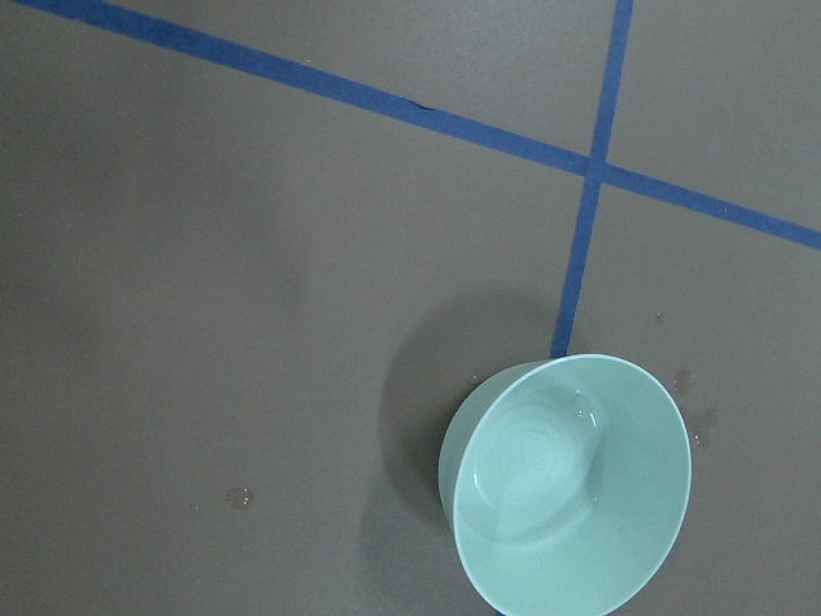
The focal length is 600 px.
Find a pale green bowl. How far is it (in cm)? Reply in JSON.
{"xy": [566, 454], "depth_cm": 29.7}
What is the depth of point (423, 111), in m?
0.265
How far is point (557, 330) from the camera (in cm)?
29.6
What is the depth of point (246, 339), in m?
0.248
